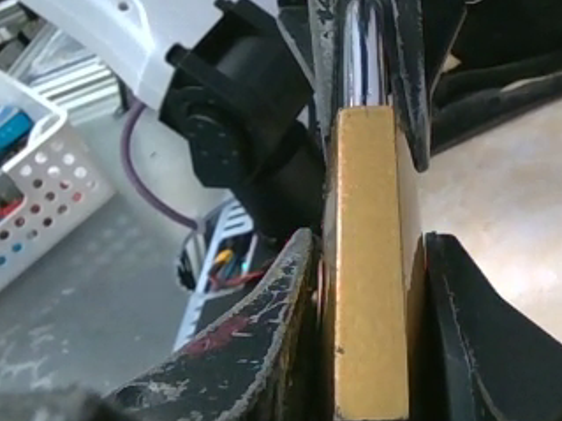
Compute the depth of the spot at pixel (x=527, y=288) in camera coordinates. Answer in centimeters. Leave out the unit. 39.2
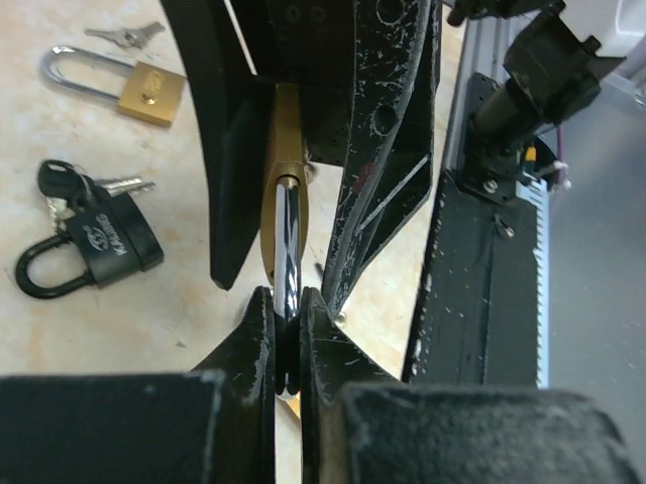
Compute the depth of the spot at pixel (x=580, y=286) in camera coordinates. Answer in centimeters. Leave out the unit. 46.5
